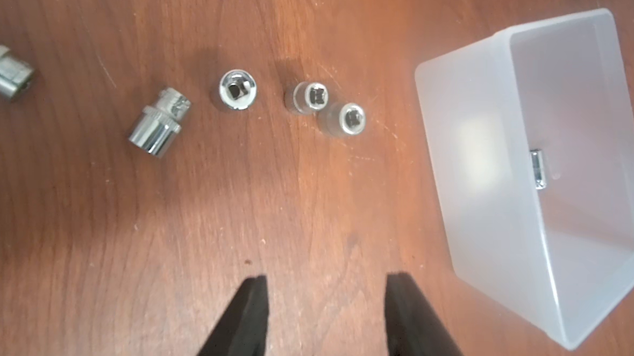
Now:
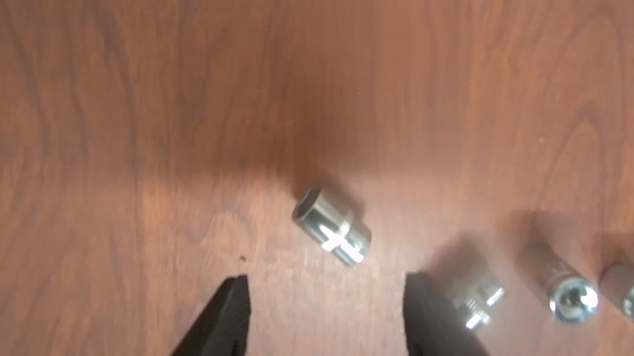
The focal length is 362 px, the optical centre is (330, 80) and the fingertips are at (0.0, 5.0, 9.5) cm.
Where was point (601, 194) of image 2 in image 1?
[264, 30]
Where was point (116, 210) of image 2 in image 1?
out of view
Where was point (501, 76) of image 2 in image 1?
out of view
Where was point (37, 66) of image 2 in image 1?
out of view
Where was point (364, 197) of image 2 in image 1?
[33, 45]
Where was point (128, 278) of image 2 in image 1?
out of view
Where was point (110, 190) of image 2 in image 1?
out of view
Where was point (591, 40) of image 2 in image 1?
out of view
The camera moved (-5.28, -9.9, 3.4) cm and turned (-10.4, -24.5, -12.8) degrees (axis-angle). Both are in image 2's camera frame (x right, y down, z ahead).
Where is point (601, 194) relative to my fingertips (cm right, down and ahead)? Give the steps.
In image 1: (264, 30)
Lens distortion: small
With the camera's turn undone = (264, 30) rotated by (10.4, 24.5, 12.8) degrees = (443, -38)
Disparity in y = -38 − 194 = -232 px
Pixels from centre = -38 − 80 = -118 px
Depth = (focal length × move down − pixels from centre × move ahead) ÷ disparity = (362 × (-9.9) − (-118) × 3.4) ÷ (-232) = (-3583.8 − (-401.2)) ÷ (-232) = -3182.6 ÷ (-232) = 13.7 cm
Right of the camera ≈ 10.3 cm
Down from the camera ≈ 4.0 cm
Offset = (right, down, depth) − fingertips = (10.3, 4.0, 13.7) − (0.0, 5.0, 9.5) = (10.3, -1.0, 4.2) cm
If I closed now, would that point be between the fingertips? no
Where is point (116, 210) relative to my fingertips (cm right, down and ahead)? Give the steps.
In image 1: out of view, so can't triangulate
Depth ≈ 12.8 cm
Right of the camera ≈ -7.6 cm
Down from the camera ≈ 4.3 cm
Offset = (right, down, depth) − fingertips = (-7.6, 4.3, 12.8) − (0.0, 5.0, 9.5) = (-7.6, -0.7, 3.3) cm
If I closed now, would that point be between the fingertips? no
